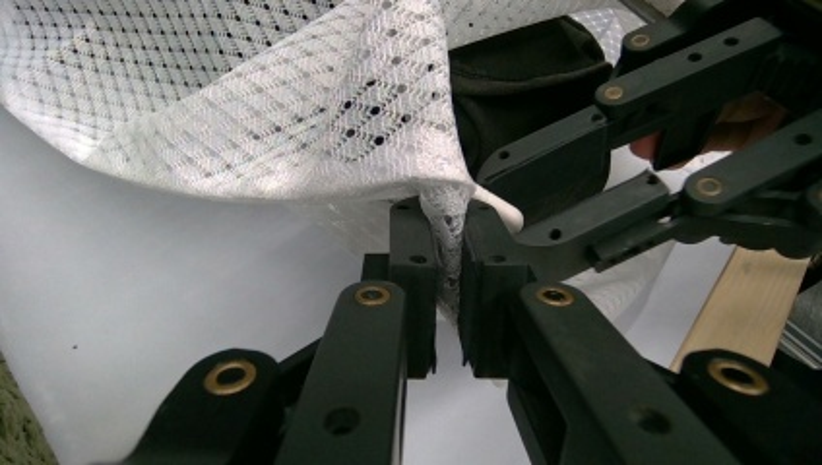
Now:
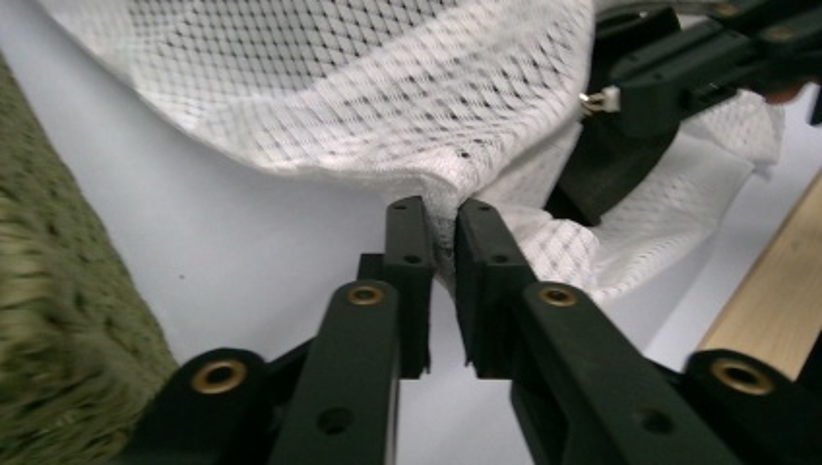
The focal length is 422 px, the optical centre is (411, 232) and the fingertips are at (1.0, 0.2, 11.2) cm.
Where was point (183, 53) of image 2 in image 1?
[77, 72]
